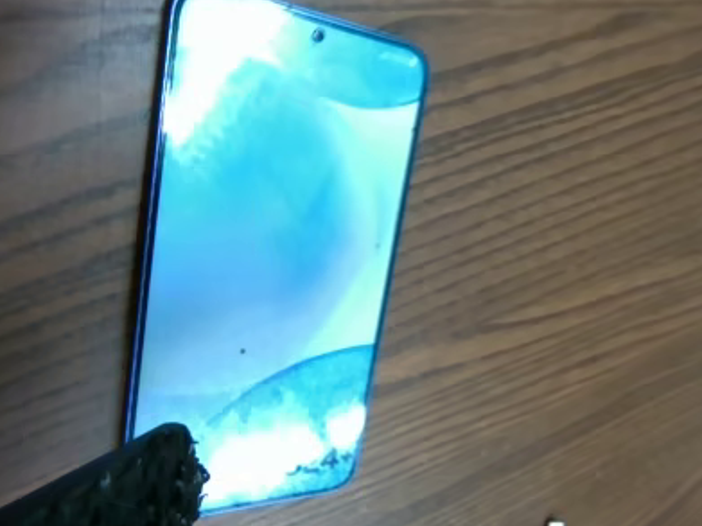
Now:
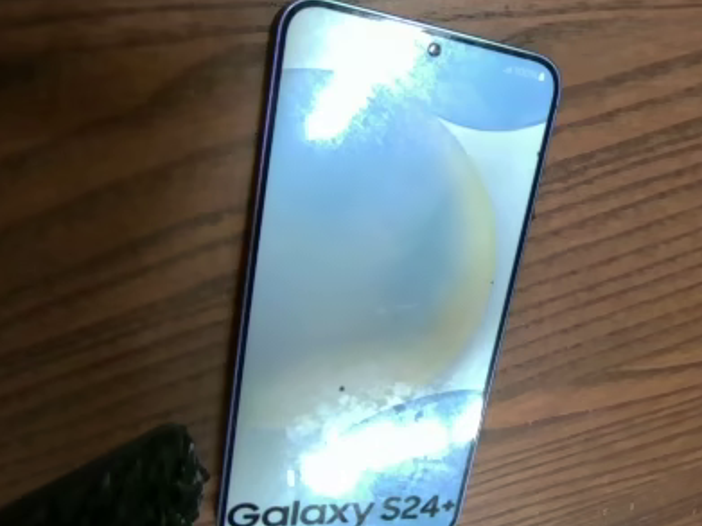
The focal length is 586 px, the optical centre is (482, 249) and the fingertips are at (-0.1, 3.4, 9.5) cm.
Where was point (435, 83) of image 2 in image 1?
[320, 66]
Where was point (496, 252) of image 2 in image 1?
[380, 218]
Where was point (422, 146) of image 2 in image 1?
[311, 123]
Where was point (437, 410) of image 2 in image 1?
[331, 367]
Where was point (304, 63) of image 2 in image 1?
[196, 45]
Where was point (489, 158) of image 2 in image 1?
[370, 134]
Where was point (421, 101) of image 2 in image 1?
[308, 82]
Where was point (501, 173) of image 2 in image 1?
[381, 147]
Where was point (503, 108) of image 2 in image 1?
[381, 89]
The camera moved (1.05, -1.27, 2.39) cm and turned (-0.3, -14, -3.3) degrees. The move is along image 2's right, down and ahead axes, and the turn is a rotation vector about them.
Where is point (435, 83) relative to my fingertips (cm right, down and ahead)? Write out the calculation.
In image 1: (320, 66)
Lens distortion: small
Corrected for the turn = (320, 66) rotated by (0.3, 14, 3.3) degrees = (477, 64)
Shift in x = 477 − 435 = 42 px
Pixels from centre = 477 − 482 = -5 px
Depth = (focal length × move right − pixels from centre × move ahead) / shift = (586 × 1.05 − (-5) × 2.39) / 42 = (615.3 − (-11.95)) / 42 = 627.25 / 42 = 14.9 cm
Right of the camera = (x − centre x) × depth / focal length = (435 − 482) × 14.9 / 586 = -1.2 cm
Down from the camera = (y − centre y) × depth / focal length = (83 − 249) × 14.9 / 586 = -4.2 cm
From the fingertips = (right, down, depth) − fingertips = (-1.2, -4.2, 14.9) − (-0.1, 3.4, 9.5) = (-1.1, -7.6, 5.4) cm
Is that point where the fingertips would close? no
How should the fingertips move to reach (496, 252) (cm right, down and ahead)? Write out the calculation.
In image 1: (380, 218)
Lens distortion: small
Corrected for the turn = (380, 218) rotated by (0.3, 14, 3.3) degrees = (526, 214)
Shift in y = 214 − 252 = -38 px
Pixels from centre = 214 − 249 = -35 px
Depth = (focal length × move down − pixels from centre × move ahead) / shift = (586 × (-1.27) − (-35) × 2.39) / (-38) = (-744.22 − (-83.65)) / (-38) = -660.57 / (-38) = 17.4 cm
Right of the camera = (x − centre x) × depth / focal length = (496 − 482) × 17.4 / 586 = 0.4 cm
Down from the camera = (y − centre y) × depth / focal length = (252 − 249) × 17.4 / 586 = 0.1 cm
From the fingertips = (right, down, depth) − fingertips = (0.4, 0.1, 17.4) − (-0.1, 3.4, 9.5) = (0.5, -3.3, 7.9) cm
Is that point where the fingertips would close? no
